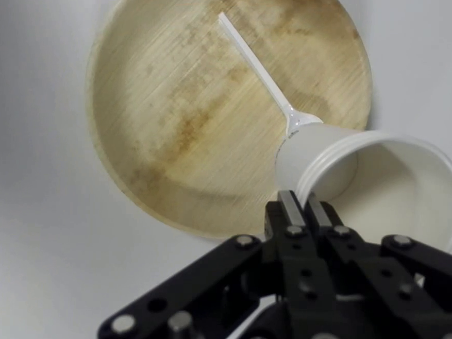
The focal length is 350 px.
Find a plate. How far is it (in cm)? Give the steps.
Pixel: (181, 116)
Endpoints: (87, 113), (369, 113)
Size in the image = 369 - 87 = 282 px
True size ≈ 25.0 cm
Depth = focal length × true size / size in the image = 350 × 25.0 / 282 = 31.0 cm
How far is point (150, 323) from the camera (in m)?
0.08
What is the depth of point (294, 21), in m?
0.30
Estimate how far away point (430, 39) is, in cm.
34.8
